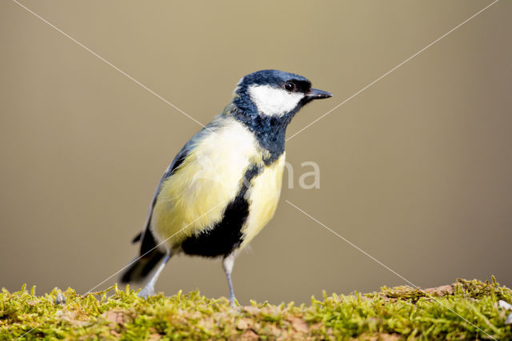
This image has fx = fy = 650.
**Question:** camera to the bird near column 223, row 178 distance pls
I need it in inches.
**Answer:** 8.6 in or so.

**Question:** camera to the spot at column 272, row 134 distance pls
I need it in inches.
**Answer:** 9.3 in or so.

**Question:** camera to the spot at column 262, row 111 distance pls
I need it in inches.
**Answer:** 9.4 in or so.

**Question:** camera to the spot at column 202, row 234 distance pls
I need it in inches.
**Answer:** 9.0 in or so.

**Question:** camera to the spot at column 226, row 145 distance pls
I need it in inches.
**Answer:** 8.9 in or so.

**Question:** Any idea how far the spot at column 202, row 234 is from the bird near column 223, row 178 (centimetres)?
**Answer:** Around 2.4 cm.

